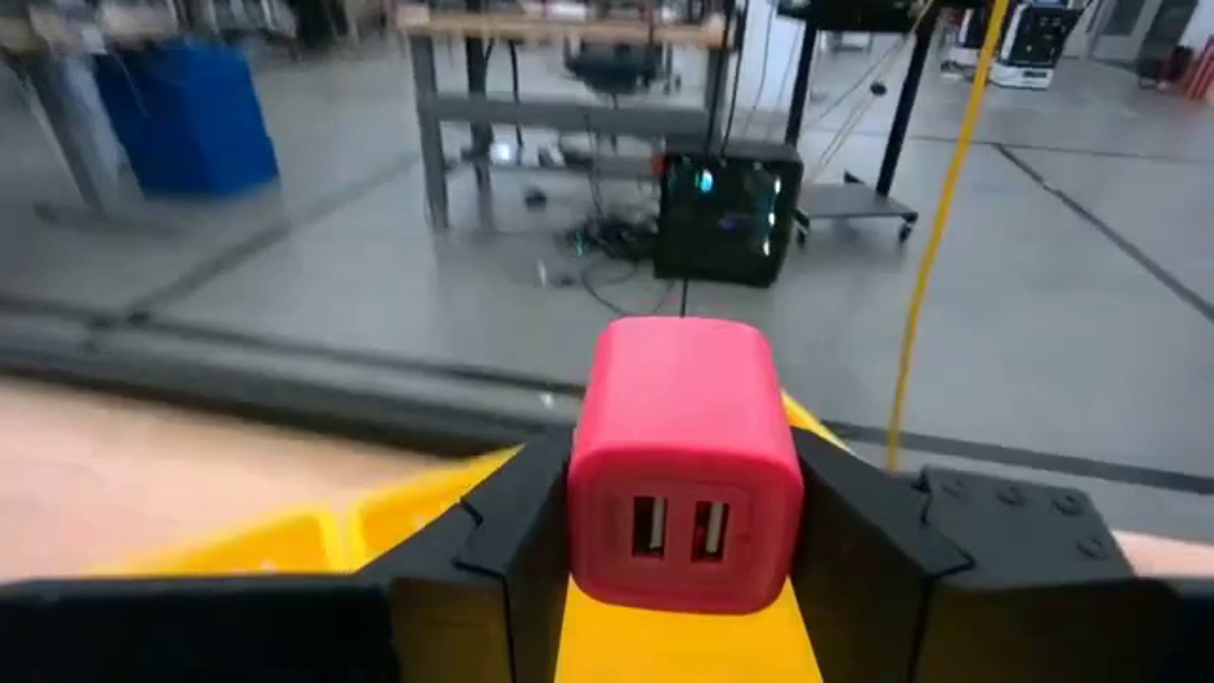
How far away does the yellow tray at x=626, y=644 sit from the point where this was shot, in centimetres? Looks like 19.4 centimetres.
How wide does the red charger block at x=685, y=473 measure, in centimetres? Roughly 3.0 centimetres.
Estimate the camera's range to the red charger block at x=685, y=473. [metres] Depth: 0.081 metres.
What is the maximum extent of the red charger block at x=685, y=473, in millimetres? I'd say 48 millimetres.
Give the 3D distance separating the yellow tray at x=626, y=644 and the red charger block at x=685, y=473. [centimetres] Somewhere around 13.8 centimetres.
